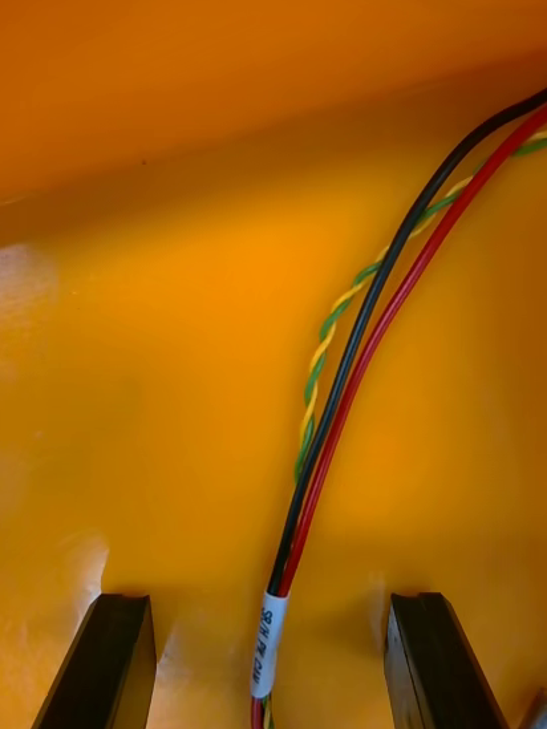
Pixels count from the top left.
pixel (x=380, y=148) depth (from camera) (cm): 8.1
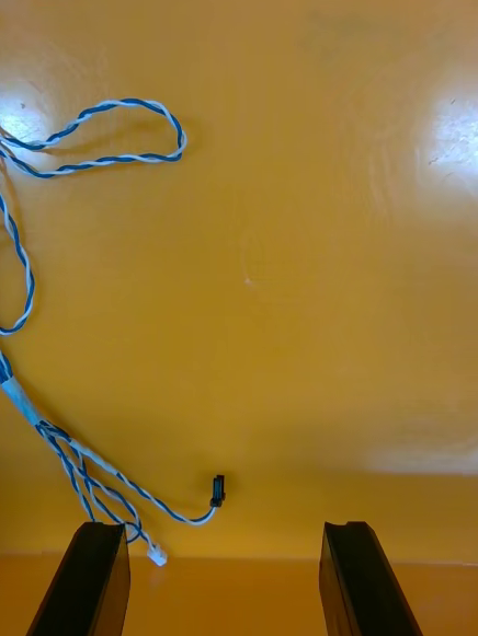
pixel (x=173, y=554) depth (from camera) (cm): 18.6
